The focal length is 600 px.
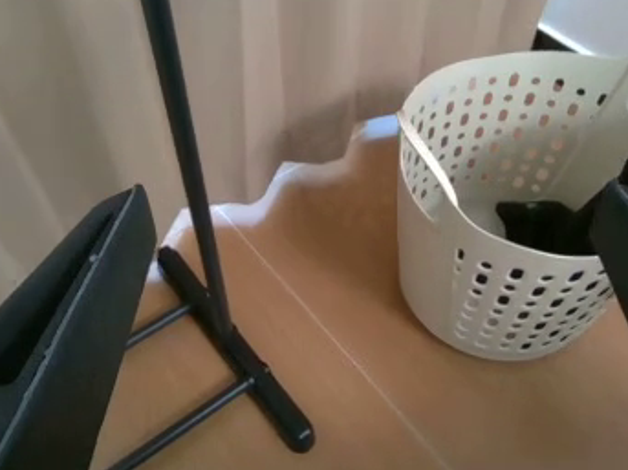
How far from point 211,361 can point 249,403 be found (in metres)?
0.094

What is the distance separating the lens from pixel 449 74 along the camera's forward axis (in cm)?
87.2

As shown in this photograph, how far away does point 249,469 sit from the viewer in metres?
0.828

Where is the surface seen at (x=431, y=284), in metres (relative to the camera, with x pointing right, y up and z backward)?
(0.162, -0.068, -0.827)

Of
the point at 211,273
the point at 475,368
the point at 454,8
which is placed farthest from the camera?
the point at 454,8

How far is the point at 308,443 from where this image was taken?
0.839 metres

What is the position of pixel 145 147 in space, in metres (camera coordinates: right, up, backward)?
(-0.242, 0.127, -0.874)

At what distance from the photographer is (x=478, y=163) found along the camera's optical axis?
3.378ft

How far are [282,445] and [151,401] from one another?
8.10 inches

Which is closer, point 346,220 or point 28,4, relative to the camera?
point 28,4

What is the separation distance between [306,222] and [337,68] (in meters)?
0.285

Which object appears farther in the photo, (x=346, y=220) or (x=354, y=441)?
(x=346, y=220)

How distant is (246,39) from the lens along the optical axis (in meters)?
0.830

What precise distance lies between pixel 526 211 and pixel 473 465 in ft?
1.403

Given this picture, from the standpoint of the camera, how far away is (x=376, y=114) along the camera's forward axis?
3.829 feet

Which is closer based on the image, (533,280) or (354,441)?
(533,280)

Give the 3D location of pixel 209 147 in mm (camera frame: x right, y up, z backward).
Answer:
(-165, 140, -960)

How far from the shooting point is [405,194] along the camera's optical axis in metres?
0.758

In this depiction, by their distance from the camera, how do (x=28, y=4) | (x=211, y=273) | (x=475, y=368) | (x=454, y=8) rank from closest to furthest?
(x=28, y=4) < (x=211, y=273) < (x=475, y=368) < (x=454, y=8)

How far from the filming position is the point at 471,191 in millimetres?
1070

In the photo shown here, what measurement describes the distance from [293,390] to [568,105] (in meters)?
0.611

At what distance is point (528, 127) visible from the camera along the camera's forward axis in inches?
38.18

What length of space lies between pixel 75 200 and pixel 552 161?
761mm
